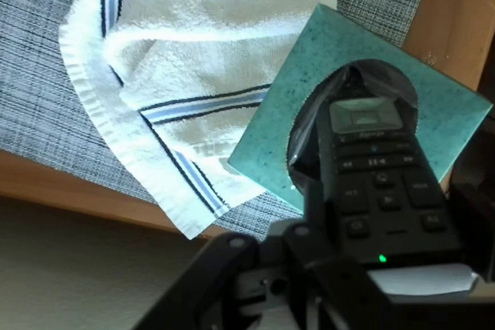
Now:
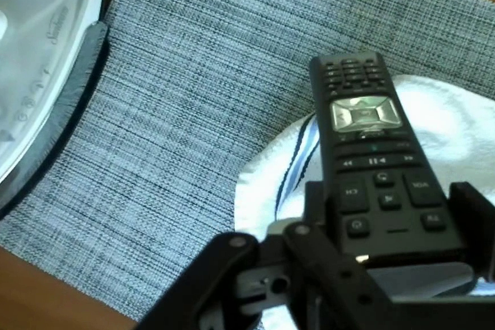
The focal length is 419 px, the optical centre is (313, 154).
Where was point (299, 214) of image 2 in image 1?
[118, 49]
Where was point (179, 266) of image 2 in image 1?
[31, 101]
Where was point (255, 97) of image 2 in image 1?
out of view
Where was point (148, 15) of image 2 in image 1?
out of view
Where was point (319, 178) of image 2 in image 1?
[132, 15]
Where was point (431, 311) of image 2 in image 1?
on the gripper
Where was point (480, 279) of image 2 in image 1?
moved
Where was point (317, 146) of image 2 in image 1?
out of view
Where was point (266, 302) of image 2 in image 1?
on the gripper
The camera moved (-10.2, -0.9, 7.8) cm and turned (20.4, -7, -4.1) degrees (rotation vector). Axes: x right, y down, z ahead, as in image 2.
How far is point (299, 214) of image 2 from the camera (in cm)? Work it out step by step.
Match in image 1: (118, 49)
Lens distortion: small
With the camera's turn undone = (118, 49) rotated by (-20.4, 7, 4.1) degrees = (184, 191)
Disparity in x = 184 - 299 = -115 px
Pixels from centre = 184 - 313 = -129 px
Depth = (focal length * move right - pixels from centre * move ahead) / disparity = (419 * (-10.2) - (-129) * 7.8) / (-115) = (-4273.8 - (-1006.2)) / (-115) = -3267.6 / (-115) = 28.4 cm
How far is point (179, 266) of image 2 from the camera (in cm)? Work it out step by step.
Match in image 1: (31, 101)
Lens distortion: small
With the camera's turn undone = (31, 101) rotated by (-20.4, 7, 4.1) degrees = (97, 233)
Disparity in x = 97 - 179 = -82 px
Pixels from centre = 97 - 313 = -216 px
Depth = (focal length * move right - pixels from centre * move ahead) / disparity = (419 * (-10.2) - (-216) * 7.8) / (-82) = (-4273.8 - (-1684.8)) / (-82) = -2589 / (-82) = 31.6 cm
